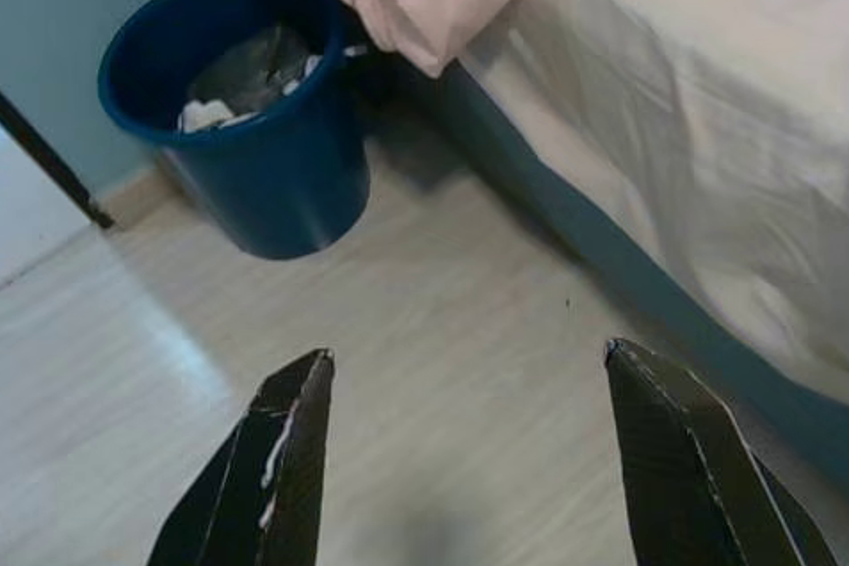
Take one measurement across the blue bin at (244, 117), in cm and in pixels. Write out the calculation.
Actual span ≈ 26.5 cm
Edges: (181, 181), (342, 20)
Span in the image = √((342 − 181)² + (181 − 20)²) = 228 px
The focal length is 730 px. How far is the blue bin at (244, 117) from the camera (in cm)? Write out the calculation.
Depth = focal length × actual span ÷ span in the image = 730 × 26.5 ÷ 228 = 84.8 cm
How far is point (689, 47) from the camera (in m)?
0.49
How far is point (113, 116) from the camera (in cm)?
79.1
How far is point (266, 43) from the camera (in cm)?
92.9
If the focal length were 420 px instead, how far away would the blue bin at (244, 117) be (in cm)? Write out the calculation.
Depth = focal length × actual span ÷ span in the image = 420 × 26.5 ÷ 228 = 48.8 cm
